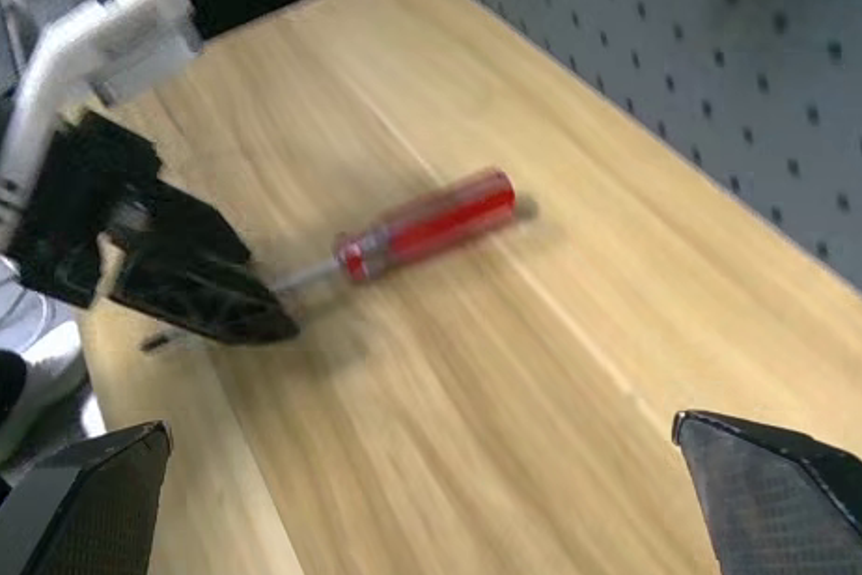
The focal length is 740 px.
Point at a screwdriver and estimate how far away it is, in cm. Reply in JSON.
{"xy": [474, 204], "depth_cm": 32.9}
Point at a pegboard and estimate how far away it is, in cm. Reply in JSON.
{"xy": [795, 62], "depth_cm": 26.6}
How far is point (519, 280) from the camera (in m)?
0.319
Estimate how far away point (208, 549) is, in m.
0.273
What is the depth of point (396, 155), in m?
0.389
